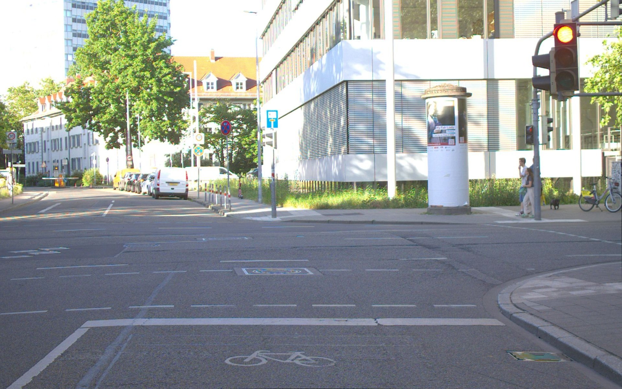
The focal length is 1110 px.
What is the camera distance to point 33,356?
946 centimetres

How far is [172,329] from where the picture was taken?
10.9 m

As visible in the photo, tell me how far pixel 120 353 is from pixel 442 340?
3046 millimetres

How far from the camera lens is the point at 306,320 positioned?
11.6 metres

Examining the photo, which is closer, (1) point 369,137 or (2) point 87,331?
(2) point 87,331

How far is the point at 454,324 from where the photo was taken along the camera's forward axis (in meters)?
11.4

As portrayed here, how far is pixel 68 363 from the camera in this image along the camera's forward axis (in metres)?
9.15

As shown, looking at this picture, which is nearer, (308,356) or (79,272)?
(308,356)

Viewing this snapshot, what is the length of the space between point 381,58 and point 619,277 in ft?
106

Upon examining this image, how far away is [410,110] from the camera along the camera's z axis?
47.3 meters

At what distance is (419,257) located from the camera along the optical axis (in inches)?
757

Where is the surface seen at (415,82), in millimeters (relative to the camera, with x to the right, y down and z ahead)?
(4548, -4566, 47280)

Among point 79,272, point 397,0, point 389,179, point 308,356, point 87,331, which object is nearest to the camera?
point 308,356

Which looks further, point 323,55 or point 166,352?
point 323,55

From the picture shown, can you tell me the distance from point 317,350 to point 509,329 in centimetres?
240

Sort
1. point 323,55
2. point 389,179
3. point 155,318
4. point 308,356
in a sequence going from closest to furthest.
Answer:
point 308,356 → point 155,318 → point 389,179 → point 323,55

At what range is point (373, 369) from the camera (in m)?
8.89

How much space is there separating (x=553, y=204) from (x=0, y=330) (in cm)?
2812

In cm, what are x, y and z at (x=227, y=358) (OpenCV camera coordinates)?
(-68, 139, 927)

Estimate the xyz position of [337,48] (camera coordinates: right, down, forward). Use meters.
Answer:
(1.38, -6.91, 54.35)

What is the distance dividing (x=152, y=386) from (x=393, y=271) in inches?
359

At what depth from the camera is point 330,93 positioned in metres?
54.7

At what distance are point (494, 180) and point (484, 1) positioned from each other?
48.2 feet
